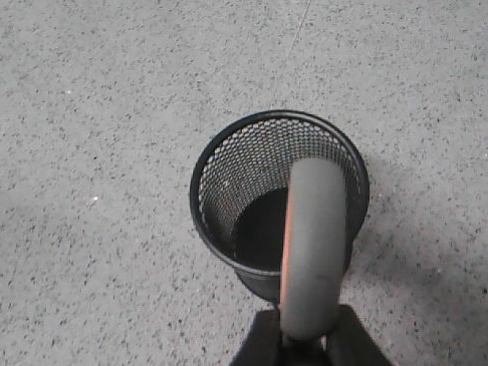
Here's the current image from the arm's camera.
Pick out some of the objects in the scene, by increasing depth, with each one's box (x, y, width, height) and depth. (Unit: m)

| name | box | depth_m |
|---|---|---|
| white plastic object | [280, 158, 66, 183] | 0.087 |
| black mesh pen cup | [190, 110, 179, 193] | 0.305 |

